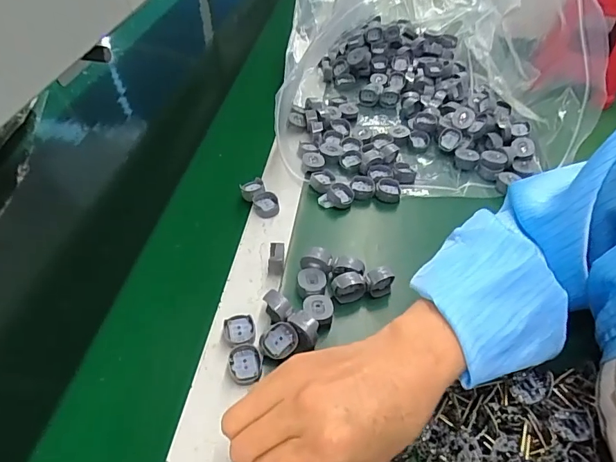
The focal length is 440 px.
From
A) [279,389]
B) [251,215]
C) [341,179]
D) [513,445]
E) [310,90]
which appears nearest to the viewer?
[279,389]

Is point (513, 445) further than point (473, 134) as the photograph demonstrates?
No

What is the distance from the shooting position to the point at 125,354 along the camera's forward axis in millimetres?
359

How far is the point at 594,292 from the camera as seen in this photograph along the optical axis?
0.302 m

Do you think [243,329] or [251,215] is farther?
[251,215]

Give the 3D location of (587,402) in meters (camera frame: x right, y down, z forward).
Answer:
(0.207, 0.126, 0.326)

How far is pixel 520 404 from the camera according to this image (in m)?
0.312

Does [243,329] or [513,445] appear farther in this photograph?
[243,329]

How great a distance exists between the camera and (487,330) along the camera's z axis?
28.2cm

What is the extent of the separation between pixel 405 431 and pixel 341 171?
32.9 centimetres

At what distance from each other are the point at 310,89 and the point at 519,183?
0.373 metres

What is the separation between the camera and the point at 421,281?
322 mm

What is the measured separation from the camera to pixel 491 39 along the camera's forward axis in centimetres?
70.9

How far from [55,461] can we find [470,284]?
1.014 ft

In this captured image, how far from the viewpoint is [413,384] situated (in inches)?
10.05

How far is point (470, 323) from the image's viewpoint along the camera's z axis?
28.2 centimetres

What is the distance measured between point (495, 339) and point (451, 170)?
292mm

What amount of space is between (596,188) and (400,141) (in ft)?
0.925

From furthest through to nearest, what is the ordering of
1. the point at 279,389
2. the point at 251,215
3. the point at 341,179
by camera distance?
the point at 341,179
the point at 251,215
the point at 279,389

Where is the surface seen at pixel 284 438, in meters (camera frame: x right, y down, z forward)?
(-0.013, 0.111, 0.234)

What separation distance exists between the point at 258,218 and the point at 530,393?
11.25 inches

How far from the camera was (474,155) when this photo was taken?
53.0 centimetres

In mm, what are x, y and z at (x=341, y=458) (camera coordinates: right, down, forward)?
(17, 115, 222)
